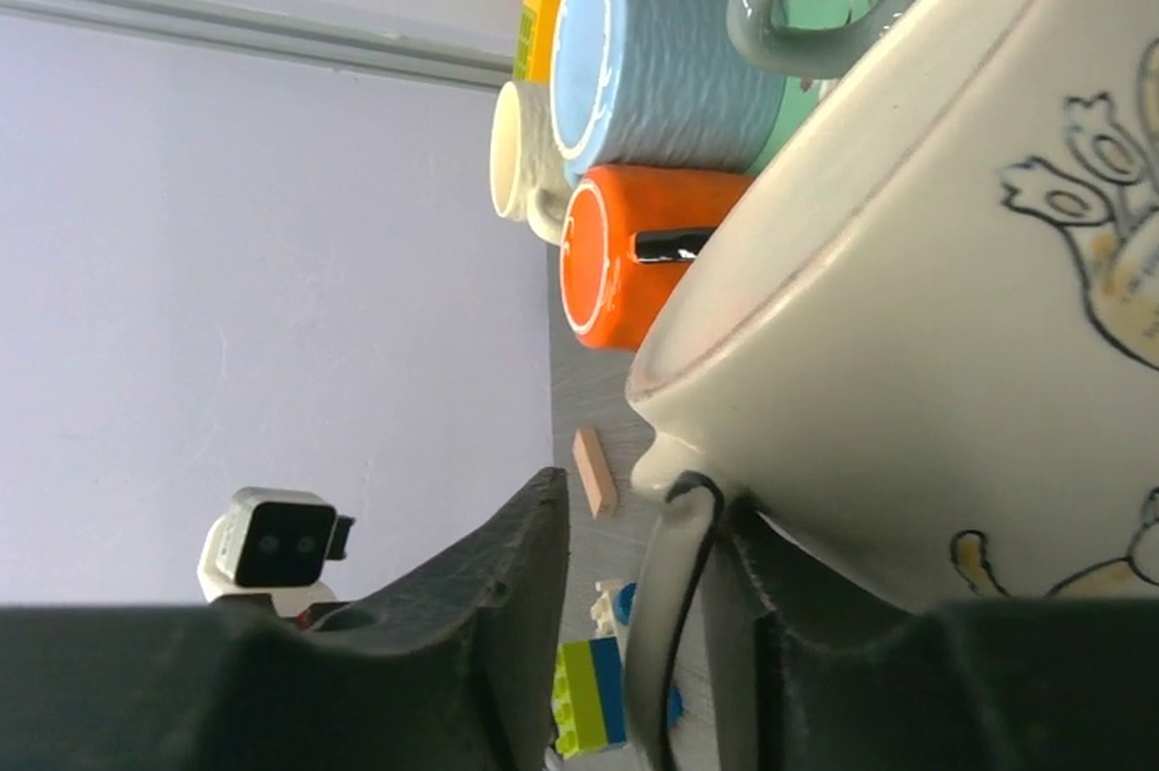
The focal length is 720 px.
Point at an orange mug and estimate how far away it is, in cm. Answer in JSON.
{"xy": [646, 213], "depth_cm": 29.6}
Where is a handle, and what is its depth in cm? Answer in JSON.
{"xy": [695, 504], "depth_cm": 11.2}
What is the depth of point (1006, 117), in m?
0.093
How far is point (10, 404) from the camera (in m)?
0.604
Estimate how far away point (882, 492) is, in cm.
11.3
